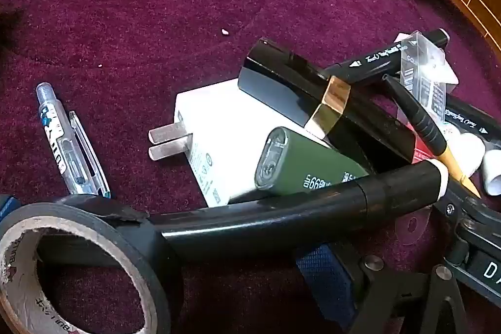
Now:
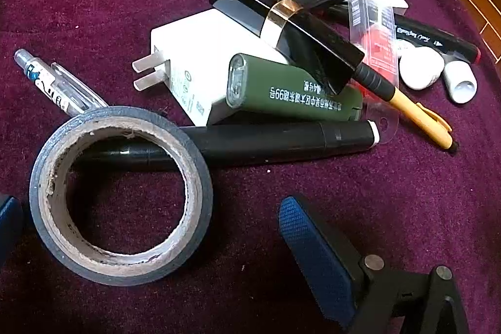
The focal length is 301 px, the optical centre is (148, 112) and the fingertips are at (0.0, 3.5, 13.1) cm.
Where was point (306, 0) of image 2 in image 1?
[357, 71]
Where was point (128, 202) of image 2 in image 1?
[119, 282]
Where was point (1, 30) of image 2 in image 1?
[19, 54]
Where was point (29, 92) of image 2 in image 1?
[36, 135]
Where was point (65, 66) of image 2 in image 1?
[78, 113]
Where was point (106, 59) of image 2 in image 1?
[124, 112]
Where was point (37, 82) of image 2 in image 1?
[46, 129]
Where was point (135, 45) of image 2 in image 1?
[159, 99]
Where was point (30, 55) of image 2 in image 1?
[52, 92]
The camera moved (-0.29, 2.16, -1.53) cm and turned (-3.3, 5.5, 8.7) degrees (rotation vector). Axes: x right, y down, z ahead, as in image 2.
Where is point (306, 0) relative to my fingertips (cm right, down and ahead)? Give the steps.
Same point in image 1: (357, 71)
Lens distortion: too large to triangulate
Depth by eye ≈ 15.0 cm
Right of the camera ≈ 9.2 cm
Down from the camera ≈ -6.5 cm
Offset = (right, down, depth) − fingertips = (9.2, -6.5, 15.0) − (0.0, 3.5, 13.1) = (9.2, -10.0, 1.9) cm
Between the fingers? no
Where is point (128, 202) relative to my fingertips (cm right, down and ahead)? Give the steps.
Same point in image 1: (119, 282)
Lens distortion: too large to triangulate
Depth by eye ≈ 11.2 cm
Right of the camera ≈ -0.8 cm
Down from the camera ≈ 3.5 cm
Offset = (right, down, depth) − fingertips = (-0.8, 3.5, 11.2) − (0.0, 3.5, 13.1) = (-0.8, 0.0, -1.9) cm
Between the fingers? yes
